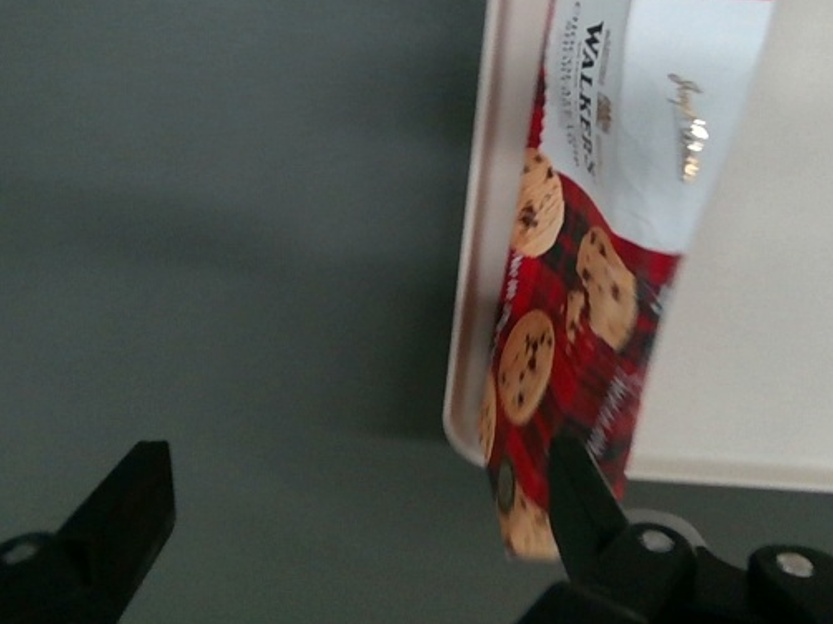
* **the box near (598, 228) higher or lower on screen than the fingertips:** higher
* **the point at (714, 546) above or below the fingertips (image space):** below
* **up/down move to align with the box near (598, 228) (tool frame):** 4.5 cm up
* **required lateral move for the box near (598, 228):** right
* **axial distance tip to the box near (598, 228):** 6.4 cm
